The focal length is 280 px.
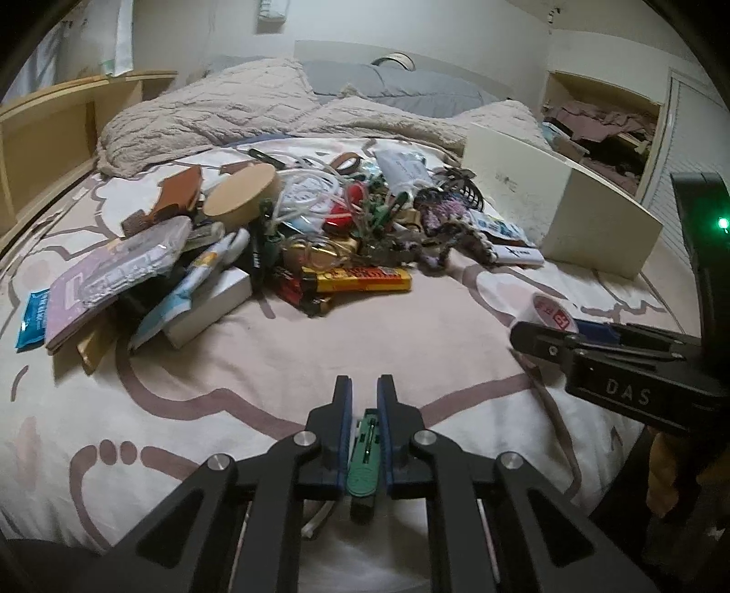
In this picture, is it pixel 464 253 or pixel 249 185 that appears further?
pixel 464 253

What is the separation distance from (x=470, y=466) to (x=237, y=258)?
0.182 metres

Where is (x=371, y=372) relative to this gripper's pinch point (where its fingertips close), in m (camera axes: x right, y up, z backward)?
(0.005, 0.003, -0.015)

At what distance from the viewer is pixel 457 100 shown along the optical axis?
77.9 centimetres

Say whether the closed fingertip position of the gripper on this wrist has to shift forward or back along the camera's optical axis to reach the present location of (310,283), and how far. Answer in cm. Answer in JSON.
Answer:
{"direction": "forward", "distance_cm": 4.2}

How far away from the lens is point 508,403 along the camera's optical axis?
0.136 m

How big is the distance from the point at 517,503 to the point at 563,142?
1.066 metres

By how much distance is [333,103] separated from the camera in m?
0.665

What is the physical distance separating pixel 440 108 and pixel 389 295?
0.971 metres

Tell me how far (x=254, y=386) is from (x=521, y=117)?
0.865 meters

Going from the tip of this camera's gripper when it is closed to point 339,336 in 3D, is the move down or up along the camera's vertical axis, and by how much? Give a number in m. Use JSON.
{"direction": "up", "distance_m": 0.021}

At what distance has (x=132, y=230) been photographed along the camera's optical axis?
170mm

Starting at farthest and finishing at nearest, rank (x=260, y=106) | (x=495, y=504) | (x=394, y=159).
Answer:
(x=260, y=106)
(x=394, y=159)
(x=495, y=504)

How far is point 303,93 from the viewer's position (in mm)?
639

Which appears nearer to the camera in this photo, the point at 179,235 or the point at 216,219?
the point at 179,235

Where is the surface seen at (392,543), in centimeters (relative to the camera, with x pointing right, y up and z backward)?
(1.2, -9.3, -8.4)

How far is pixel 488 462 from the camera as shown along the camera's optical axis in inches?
2.74

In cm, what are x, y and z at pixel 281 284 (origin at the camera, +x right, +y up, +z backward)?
(-5.6, 2.0, -18.9)

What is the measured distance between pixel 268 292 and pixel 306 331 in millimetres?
48

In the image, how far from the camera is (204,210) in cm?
18.6

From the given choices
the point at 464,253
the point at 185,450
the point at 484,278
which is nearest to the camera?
the point at 185,450

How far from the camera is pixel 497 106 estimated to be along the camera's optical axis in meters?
0.598

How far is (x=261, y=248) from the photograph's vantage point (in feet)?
0.599

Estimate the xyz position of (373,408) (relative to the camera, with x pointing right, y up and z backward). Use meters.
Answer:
(0.005, -0.044, -0.125)

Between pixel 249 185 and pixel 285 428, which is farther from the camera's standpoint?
pixel 249 185

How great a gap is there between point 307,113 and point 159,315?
75.7cm

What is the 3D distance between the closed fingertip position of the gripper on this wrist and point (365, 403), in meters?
0.009
